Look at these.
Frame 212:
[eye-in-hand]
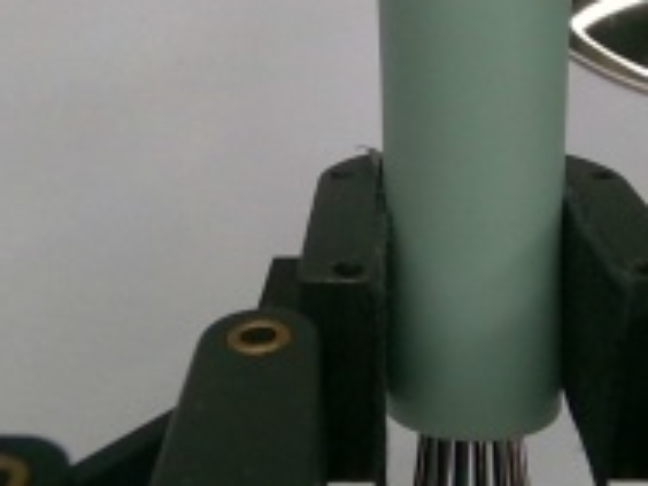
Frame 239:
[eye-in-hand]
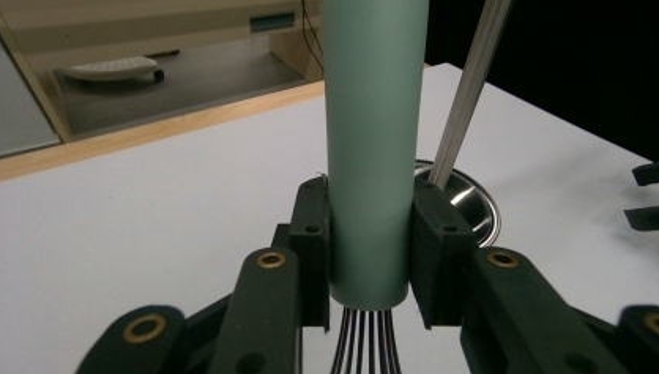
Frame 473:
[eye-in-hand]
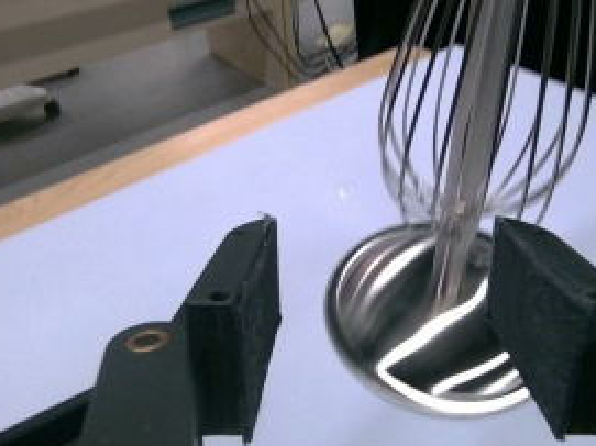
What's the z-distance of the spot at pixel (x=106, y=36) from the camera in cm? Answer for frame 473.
about 135 cm
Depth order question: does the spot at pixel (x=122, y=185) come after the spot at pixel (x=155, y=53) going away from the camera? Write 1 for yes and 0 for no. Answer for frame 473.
0
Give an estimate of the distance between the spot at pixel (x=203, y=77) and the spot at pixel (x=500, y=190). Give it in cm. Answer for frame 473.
about 179 cm
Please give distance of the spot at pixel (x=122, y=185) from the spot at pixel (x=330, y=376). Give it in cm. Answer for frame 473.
about 27 cm
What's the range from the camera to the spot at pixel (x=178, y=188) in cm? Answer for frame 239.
about 37 cm
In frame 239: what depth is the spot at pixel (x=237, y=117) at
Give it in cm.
about 50 cm
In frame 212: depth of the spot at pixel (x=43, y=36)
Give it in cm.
about 25 cm
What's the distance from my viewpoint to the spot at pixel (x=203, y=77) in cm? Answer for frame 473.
about 199 cm
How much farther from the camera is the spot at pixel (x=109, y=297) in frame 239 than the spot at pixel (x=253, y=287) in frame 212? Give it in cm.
5 cm
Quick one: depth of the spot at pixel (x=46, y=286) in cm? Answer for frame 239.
about 28 cm
